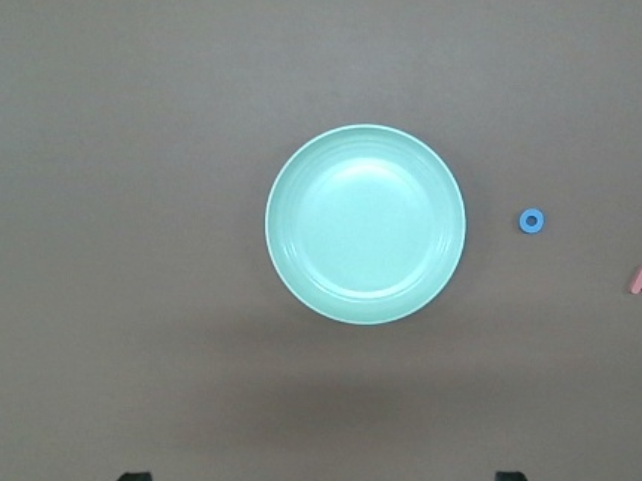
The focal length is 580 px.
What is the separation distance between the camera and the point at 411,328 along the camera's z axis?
23.60 inches

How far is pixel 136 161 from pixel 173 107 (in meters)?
0.066

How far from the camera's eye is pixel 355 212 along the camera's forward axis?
584mm

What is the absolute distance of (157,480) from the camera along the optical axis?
63.6cm

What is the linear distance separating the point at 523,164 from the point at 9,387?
59.4cm

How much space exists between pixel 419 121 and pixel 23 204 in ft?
1.356

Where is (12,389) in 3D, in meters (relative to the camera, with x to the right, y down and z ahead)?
(-0.332, 0.162, 0.638)

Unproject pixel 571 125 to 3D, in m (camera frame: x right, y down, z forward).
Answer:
(0.251, -0.115, 0.566)

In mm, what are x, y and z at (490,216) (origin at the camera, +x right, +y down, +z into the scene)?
(174, -24, 582)

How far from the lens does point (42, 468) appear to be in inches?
25.40

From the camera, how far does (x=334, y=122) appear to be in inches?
22.96

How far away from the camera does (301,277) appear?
0.587 m

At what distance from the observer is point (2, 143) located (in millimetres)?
609

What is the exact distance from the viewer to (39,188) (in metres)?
0.611

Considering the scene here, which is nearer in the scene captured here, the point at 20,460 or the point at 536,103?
the point at 536,103

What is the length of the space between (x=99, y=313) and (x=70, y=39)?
0.276 m

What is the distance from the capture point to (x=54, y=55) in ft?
1.953

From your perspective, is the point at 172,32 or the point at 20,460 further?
the point at 20,460

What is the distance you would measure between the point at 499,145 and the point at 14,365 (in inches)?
22.12

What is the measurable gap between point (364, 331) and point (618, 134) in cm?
32.7

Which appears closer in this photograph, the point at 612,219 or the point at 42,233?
the point at 612,219
